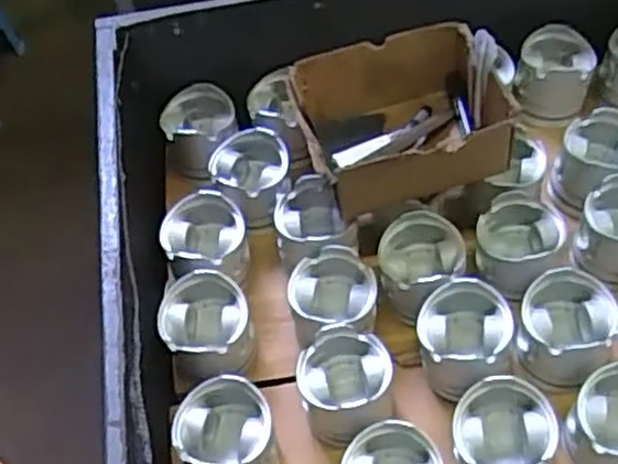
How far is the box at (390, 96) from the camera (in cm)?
83.9
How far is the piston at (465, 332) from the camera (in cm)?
78.2
